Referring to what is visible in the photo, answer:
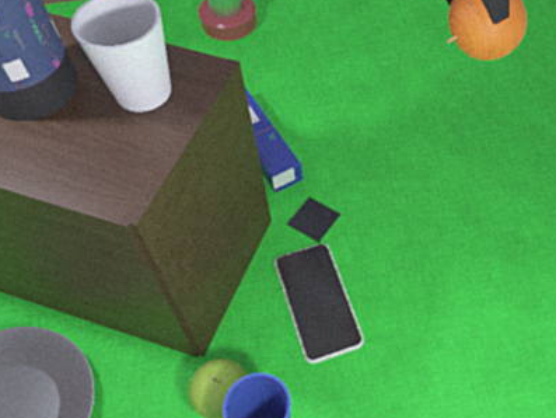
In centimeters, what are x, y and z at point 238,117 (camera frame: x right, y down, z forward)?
(-4.1, -10.0, 74.3)

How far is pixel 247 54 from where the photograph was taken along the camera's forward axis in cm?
114.8

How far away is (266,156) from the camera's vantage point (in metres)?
0.97

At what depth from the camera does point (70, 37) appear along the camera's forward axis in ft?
2.44

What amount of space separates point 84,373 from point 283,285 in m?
0.26

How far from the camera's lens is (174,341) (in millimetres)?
836

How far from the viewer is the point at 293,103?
1077 millimetres

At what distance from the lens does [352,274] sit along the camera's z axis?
897 mm

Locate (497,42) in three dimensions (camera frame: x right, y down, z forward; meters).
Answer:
(0.206, -0.157, 0.604)

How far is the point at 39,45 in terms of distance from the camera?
0.63m

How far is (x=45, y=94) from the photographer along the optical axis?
667 mm

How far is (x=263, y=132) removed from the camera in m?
1.00

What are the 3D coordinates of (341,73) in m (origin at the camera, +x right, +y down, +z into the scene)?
(0.105, -0.225, 1.104)

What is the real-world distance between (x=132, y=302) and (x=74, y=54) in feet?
0.89
